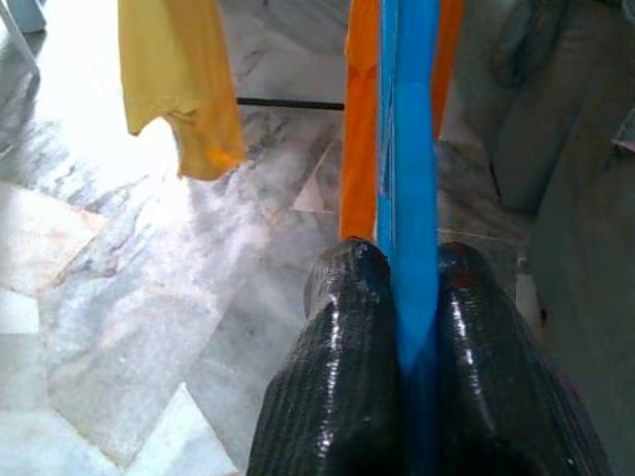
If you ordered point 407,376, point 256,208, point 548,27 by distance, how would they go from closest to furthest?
point 407,376 → point 548,27 → point 256,208

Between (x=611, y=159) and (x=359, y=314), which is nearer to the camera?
(x=359, y=314)

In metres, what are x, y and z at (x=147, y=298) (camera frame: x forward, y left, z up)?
(0.952, 0.293, -0.104)

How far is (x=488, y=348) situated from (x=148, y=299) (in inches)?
37.25

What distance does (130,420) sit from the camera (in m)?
0.816

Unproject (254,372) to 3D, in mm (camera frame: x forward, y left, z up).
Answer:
(871, 100, -216)

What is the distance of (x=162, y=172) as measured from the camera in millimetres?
1163

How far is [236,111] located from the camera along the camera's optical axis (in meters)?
0.894

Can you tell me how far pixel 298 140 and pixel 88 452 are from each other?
765 mm

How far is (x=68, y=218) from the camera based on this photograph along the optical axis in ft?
3.489

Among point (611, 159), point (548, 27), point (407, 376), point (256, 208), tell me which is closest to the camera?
point (407, 376)

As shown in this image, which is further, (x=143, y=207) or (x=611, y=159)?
(x=143, y=207)

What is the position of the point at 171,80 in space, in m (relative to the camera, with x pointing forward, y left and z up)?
(0.757, 0.200, 0.216)

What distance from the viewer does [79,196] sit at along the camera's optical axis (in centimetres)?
110.3

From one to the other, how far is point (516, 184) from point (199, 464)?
750 mm

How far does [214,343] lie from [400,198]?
2.834ft

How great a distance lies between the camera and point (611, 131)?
26.50 inches

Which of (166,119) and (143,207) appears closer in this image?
(166,119)

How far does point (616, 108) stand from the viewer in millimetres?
666

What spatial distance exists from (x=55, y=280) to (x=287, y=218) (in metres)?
0.431

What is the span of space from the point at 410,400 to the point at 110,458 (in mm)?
834

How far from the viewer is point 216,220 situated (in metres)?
1.078

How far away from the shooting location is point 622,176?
624 millimetres
